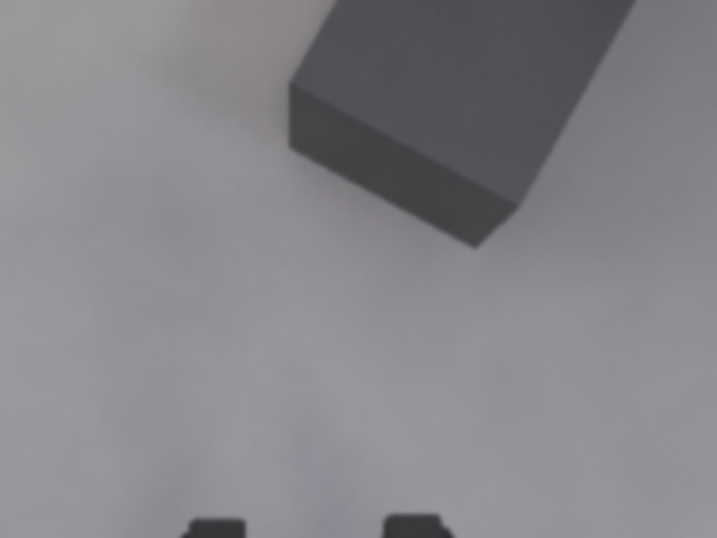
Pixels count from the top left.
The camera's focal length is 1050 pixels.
**Question:** What's the range from the camera to the spot at pixel (666, 250)?
**Answer:** 321 millimetres

**Question:** Is the separation between the spot at pixel (217, 156) and the camera under 560 millimetres? Yes or no?
**Answer:** Yes

**Question:** What's the range from the camera to the spot at pixel (369, 533)?
**Answer:** 303 millimetres

**Question:** Tell me whether the spot at pixel (350, 196) is closer to the camera than the spot at pixel (426, 19). Yes or no?
**Answer:** No

